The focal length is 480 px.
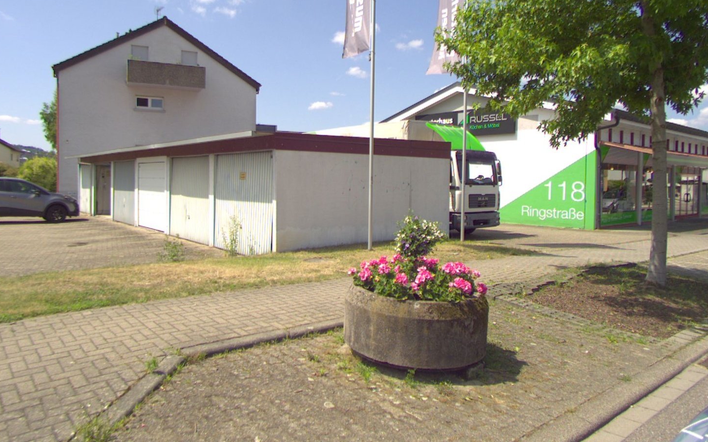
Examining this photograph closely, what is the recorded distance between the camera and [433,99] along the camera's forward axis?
24.0 metres

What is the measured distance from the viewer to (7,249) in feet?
33.0

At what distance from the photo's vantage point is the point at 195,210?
12.0 meters

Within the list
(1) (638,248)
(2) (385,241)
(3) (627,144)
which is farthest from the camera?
(3) (627,144)

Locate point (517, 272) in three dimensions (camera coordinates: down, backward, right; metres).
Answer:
(0.75, -7.82, 2.50)

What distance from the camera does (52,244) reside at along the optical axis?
11.1 meters

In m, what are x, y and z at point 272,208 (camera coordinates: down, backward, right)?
(-0.25, -9.42, -1.62)

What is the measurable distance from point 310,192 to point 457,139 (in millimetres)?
6573

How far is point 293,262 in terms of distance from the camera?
306 inches

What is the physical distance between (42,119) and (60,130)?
3280cm

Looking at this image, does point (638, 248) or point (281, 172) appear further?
point (638, 248)

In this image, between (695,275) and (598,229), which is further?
(598,229)

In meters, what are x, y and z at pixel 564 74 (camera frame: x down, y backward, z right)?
(-1.65, -5.84, 2.44)

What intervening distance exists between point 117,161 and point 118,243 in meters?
6.74

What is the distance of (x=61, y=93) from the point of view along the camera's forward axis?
24.3m

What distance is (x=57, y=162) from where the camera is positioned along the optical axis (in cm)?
2475

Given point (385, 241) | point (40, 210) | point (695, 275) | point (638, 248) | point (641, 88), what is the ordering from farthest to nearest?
1. point (40, 210)
2. point (638, 248)
3. point (385, 241)
4. point (695, 275)
5. point (641, 88)

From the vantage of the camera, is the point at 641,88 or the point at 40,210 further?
the point at 40,210

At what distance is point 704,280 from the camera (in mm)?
8504

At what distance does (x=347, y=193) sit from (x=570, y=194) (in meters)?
12.8

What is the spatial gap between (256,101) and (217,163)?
64.1 ft

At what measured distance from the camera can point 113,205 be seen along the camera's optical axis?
56.9 ft

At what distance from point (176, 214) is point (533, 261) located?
898 centimetres
